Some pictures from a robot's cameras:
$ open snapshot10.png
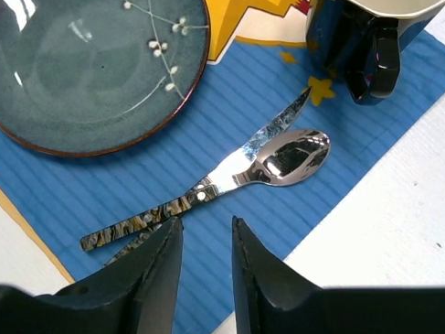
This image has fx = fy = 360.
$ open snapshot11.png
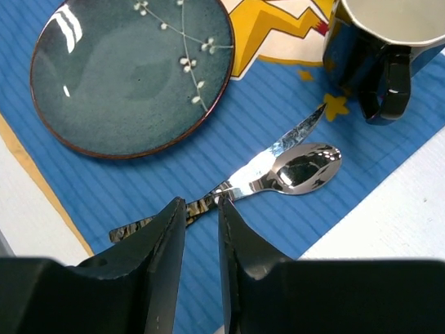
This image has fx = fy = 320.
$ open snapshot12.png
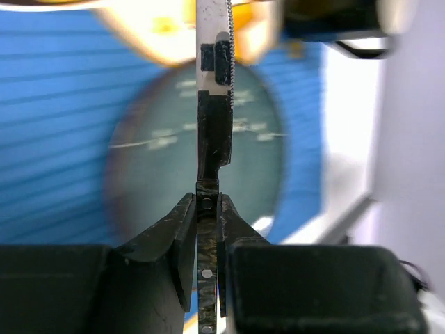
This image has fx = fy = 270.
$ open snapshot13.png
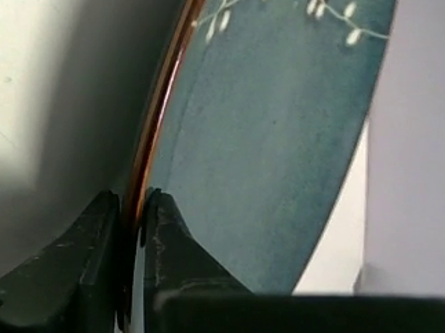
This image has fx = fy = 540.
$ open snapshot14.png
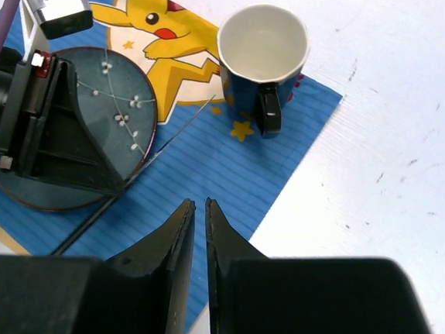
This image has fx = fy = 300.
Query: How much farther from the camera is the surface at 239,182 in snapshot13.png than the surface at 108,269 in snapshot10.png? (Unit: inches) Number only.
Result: 5.0
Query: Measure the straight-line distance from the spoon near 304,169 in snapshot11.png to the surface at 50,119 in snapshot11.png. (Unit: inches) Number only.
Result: 9.8
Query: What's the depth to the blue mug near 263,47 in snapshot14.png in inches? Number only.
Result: 11.2
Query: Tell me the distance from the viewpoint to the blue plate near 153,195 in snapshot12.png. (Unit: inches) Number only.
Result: 8.8
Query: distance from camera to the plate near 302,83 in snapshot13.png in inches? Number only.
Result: 9.1
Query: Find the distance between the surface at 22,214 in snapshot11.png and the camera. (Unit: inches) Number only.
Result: 12.5
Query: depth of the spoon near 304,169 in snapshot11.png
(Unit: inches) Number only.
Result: 10.8
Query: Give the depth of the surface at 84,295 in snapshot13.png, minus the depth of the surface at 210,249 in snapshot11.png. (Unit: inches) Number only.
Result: -8.1
